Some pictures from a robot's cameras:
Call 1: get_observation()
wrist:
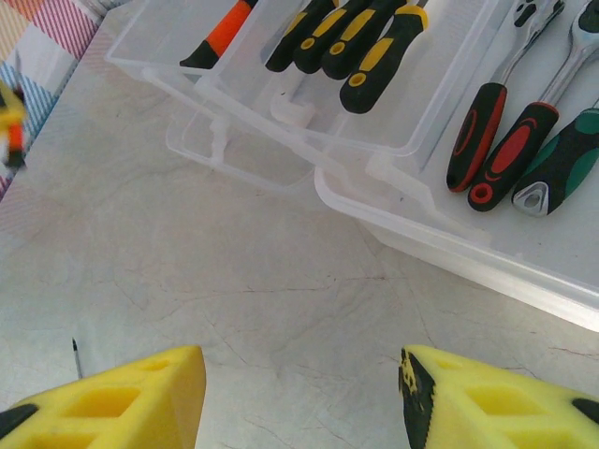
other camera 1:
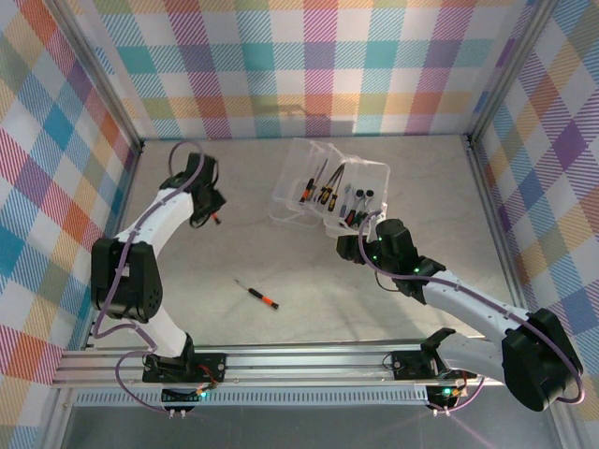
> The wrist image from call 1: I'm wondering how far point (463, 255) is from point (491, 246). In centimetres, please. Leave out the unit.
7.3
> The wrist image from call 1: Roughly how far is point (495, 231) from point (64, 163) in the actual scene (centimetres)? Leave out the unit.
53.8
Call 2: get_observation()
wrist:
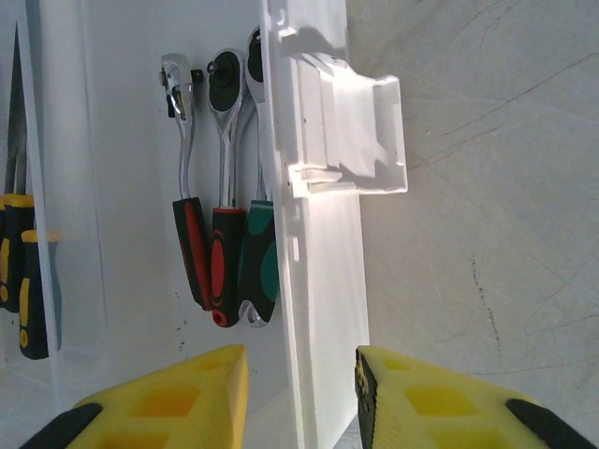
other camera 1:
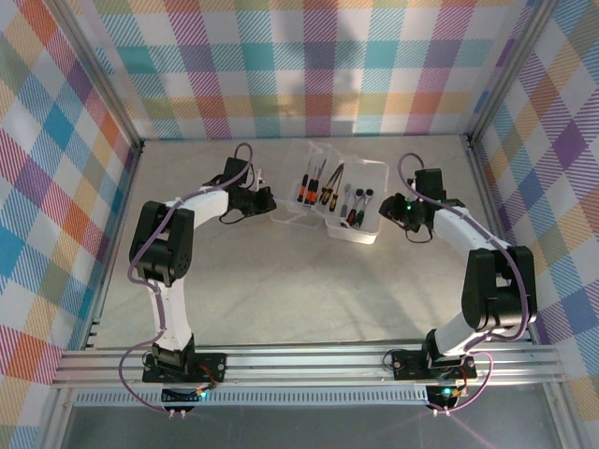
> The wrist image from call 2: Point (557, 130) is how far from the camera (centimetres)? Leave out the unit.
13.0
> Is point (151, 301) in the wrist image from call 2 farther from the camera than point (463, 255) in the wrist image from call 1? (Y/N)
Y
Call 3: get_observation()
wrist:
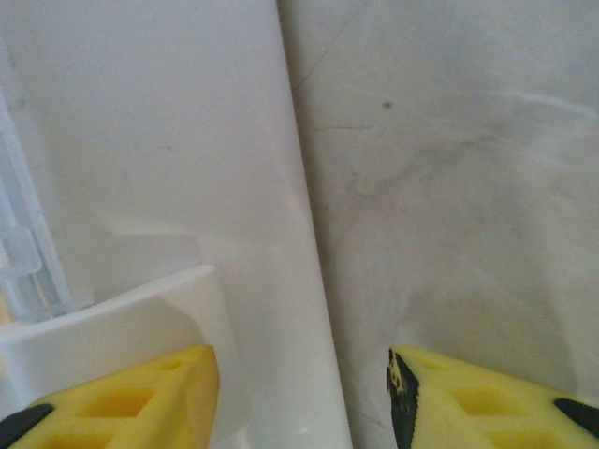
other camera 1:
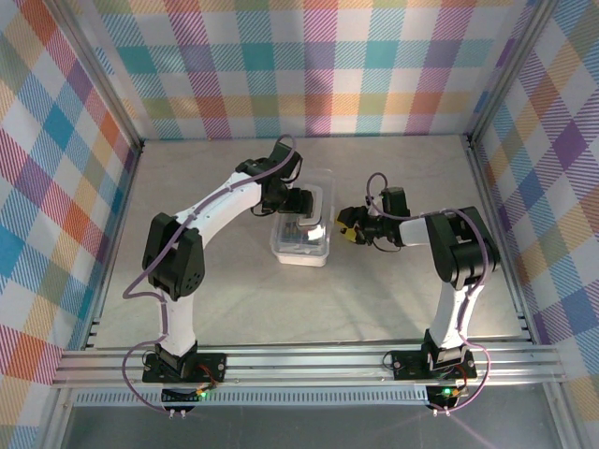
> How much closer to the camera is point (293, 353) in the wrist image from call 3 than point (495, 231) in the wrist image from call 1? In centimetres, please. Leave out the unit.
8.7
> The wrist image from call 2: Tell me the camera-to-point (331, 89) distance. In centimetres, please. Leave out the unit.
12.5
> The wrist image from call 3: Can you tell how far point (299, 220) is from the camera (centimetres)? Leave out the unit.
11.1
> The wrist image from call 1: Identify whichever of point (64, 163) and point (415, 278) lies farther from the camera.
point (64, 163)
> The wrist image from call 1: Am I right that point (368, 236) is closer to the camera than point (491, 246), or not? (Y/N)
N
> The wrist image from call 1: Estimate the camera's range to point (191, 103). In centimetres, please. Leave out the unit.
20.9
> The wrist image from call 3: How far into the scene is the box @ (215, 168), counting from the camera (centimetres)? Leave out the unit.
9.9
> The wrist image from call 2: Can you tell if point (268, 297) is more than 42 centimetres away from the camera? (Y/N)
N
